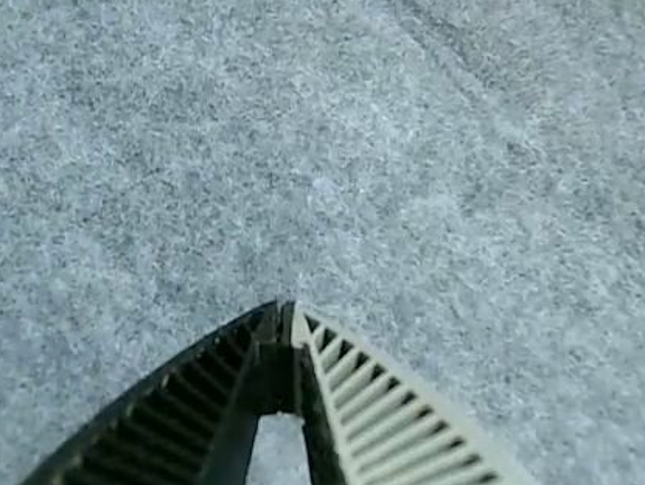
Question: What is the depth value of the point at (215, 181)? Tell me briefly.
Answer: Looking through the camera, the point at (215, 181) is about 6.0 inches away.

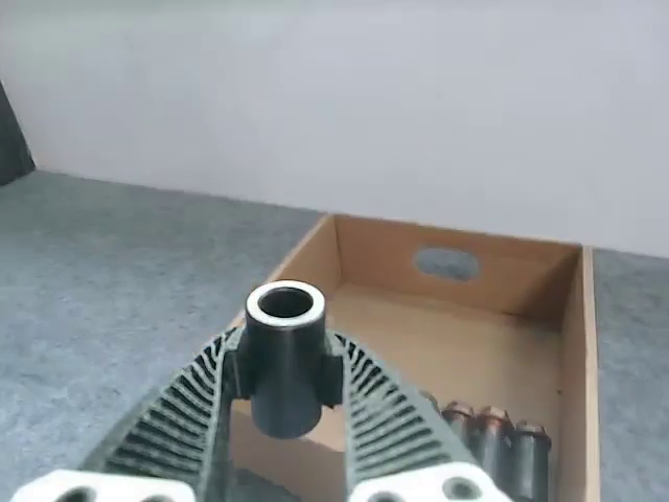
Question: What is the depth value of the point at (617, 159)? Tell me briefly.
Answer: Looking through the camera, the point at (617, 159) is about 14.8 inches away.

